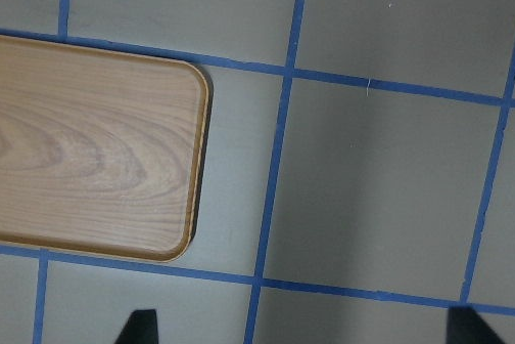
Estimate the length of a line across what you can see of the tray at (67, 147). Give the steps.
Real span ≈ 22.1 cm
Opposite edges: (48, 246), (73, 46)
Apparent span = √((73 − 48)² + (246 − 46)²) = 202 px
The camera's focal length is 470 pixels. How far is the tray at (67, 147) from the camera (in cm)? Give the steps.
Distance = focal length × real span / apparent span = 470 × 22.1 / 202 = 51.4 cm
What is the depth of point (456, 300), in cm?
54.9
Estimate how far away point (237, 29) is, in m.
0.499
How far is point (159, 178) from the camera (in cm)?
51.7
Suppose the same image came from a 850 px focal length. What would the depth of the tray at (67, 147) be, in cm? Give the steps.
Distance = focal length × real span / apparent span = 850 × 22.1 / 202 = 93.0 cm
